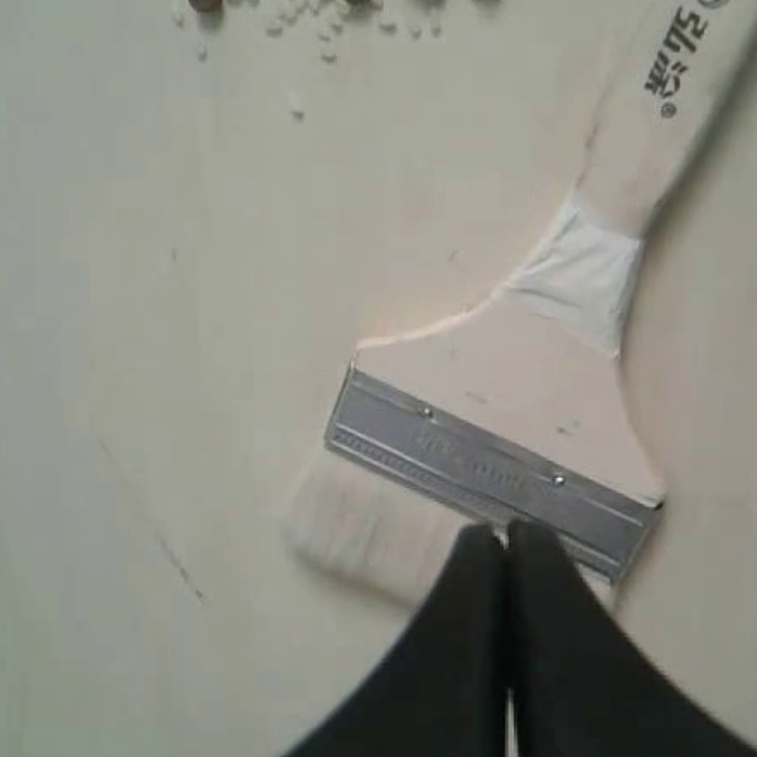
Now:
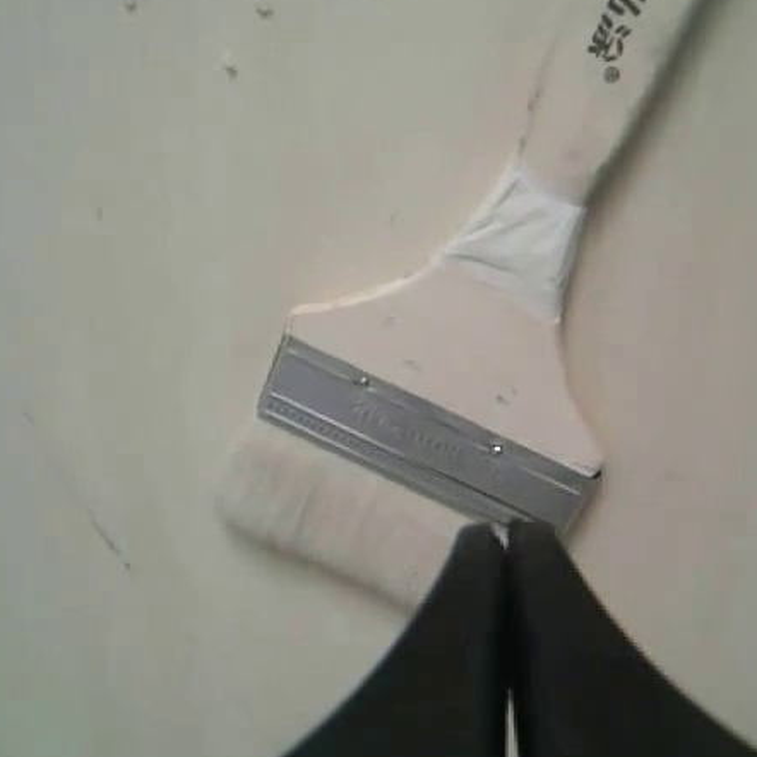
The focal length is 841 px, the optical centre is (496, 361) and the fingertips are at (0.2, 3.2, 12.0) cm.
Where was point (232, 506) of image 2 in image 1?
[299, 536]
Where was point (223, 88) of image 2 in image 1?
[288, 129]
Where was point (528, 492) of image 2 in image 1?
[590, 523]
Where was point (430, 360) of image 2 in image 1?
[492, 392]
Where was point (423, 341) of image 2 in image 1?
[485, 373]
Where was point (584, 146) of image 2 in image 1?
[642, 180]
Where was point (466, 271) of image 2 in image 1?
[526, 304]
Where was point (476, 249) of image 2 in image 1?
[536, 282]
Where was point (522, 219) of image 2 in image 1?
[581, 253]
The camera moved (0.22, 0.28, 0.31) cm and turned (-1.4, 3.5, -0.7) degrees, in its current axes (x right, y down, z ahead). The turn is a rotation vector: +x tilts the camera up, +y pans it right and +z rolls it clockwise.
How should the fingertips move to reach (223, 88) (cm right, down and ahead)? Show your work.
Match in image 1: (288, 129)
Lens distortion: small, but the parallax is too slight for a reliable depth
Estimated depth ≈ 21.9 cm
Right of the camera ≈ -7.0 cm
Down from the camera ≈ -7.0 cm
Offset = (right, down, depth) - fingertips = (-7.0, -7.0, 21.9) - (0.2, 3.2, 12.0) = (-7.2, -10.2, 9.9) cm
Would closing now pinch that exact spot? no
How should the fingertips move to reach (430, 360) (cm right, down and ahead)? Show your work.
Match in image 1: (492, 392)
Lens distortion: small
With the camera's turn undone = (492, 392) rotated by (1.4, -3.5, 0.7) degrees = (440, 371)
Disparity in y = 371 - 360 = 11 px
Pixels from centre = 371 - 361 = 10 px
Depth = (focal length · move down - pixels from centre · move ahead) / disparity = (841 · 0.28 - 10 · 0.31) / 11 = (235.48 - 3.1) / 11 = 232.38 / 11 = 21.1 cm
Right of the camera = (x - centre x) · depth / focal length = (430 - 496) · 21.1 / 841 = -1.7 cm
Down from the camera = (y - centre y) · depth / focal length = (360 - 361) · 21.1 / 841 = 0.0 cm
Offset = (right, down, depth) - fingertips = (-1.7, 0.0, 21.1) - (0.2, 3.2, 12.0) = (-1.9, -3.2, 9.1) cm
Would closing now pinch that exact spot? no
